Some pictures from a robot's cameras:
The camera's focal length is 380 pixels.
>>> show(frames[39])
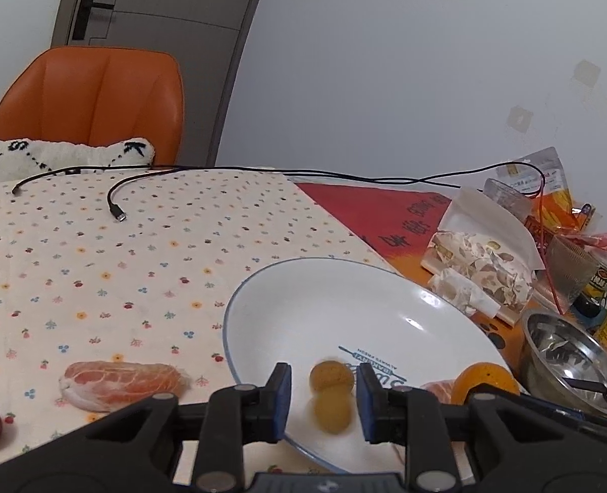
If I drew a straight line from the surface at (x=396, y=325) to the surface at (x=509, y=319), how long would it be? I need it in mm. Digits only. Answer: 170
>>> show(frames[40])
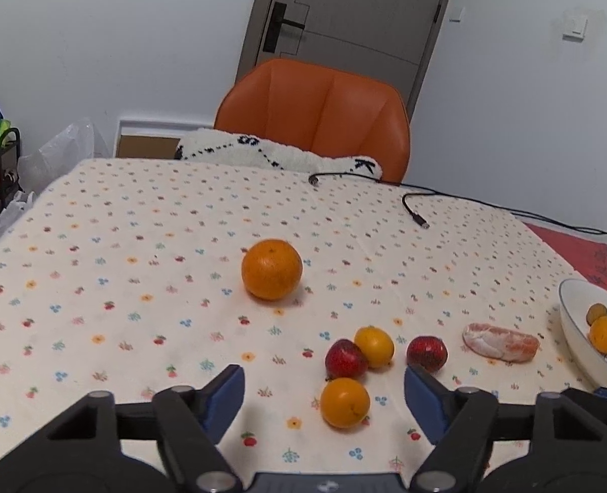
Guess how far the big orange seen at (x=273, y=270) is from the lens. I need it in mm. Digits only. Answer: 244
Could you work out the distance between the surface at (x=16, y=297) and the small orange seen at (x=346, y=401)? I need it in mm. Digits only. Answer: 222
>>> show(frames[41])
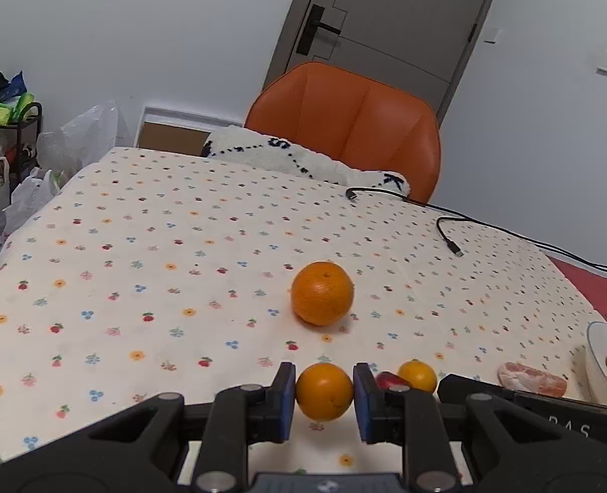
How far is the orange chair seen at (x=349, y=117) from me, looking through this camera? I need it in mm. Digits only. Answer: 920
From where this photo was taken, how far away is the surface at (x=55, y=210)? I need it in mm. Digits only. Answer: 269
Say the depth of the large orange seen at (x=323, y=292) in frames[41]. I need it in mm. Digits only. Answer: 233
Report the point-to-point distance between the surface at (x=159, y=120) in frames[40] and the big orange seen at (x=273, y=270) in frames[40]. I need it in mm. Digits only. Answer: 1549
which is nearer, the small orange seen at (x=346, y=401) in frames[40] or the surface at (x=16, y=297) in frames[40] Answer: small orange seen at (x=346, y=401) in frames[40]
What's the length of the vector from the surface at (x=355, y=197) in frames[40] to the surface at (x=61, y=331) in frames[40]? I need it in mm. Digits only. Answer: 392
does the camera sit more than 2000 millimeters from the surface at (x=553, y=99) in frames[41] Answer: No.
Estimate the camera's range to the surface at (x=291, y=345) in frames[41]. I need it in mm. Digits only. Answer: 226
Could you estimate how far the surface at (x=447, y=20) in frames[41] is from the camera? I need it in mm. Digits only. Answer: 1487
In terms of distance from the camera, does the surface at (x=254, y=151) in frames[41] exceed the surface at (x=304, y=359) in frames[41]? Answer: Yes.
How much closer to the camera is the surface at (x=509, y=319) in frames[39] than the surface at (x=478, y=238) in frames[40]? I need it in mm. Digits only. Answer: 93
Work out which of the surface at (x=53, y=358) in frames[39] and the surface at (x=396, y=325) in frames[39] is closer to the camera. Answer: surface at (x=53, y=358) in frames[39]
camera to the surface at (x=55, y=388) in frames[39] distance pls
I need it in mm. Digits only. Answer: 173
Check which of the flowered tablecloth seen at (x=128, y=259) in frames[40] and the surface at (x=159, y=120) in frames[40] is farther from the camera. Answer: surface at (x=159, y=120) in frames[40]
